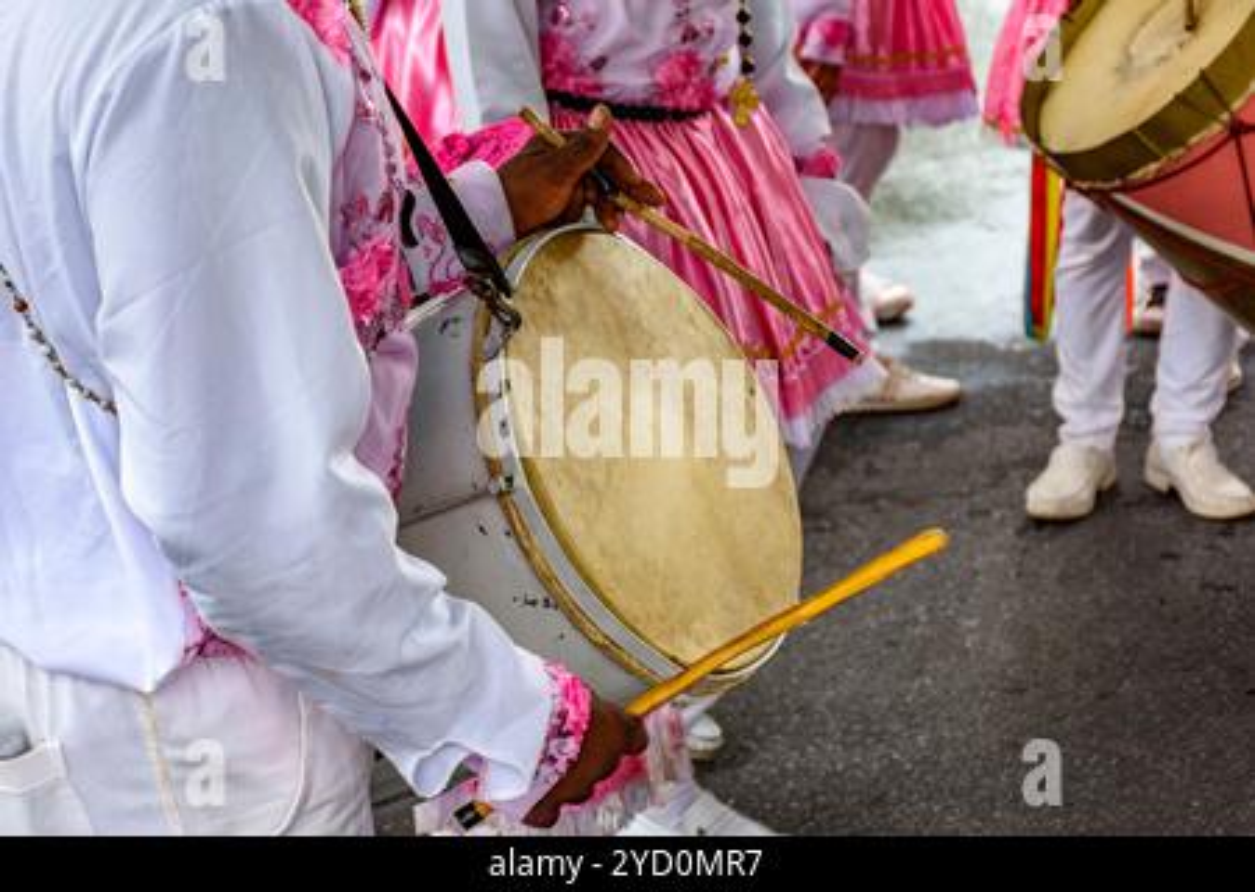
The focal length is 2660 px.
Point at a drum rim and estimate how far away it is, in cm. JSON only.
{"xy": [539, 525], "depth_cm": 174.4}
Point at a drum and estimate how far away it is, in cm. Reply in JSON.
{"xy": [603, 466], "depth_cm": 181.6}
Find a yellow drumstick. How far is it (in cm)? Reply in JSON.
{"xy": [768, 636], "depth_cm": 182.0}
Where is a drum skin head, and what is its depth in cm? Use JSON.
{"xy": [648, 500], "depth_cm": 185.0}
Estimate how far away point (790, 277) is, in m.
2.552
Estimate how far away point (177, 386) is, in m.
1.471
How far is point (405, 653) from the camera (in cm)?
156.6
